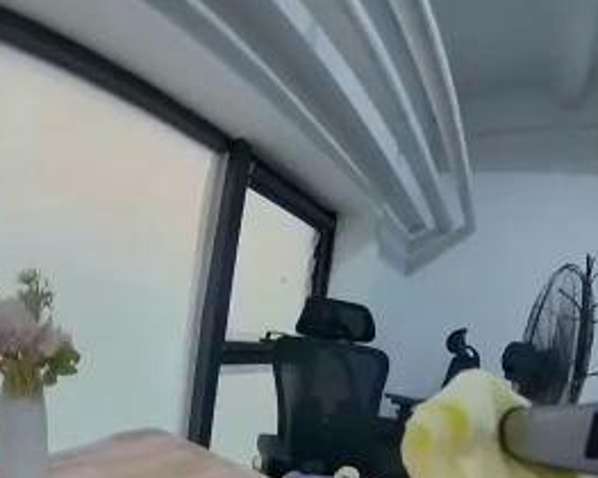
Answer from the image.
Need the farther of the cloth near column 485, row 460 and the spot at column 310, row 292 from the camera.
spot at column 310, row 292
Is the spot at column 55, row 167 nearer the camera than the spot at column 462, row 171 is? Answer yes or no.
yes
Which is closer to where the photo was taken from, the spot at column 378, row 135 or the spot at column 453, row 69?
spot at column 378, row 135
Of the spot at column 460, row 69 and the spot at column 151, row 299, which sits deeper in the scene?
spot at column 460, row 69
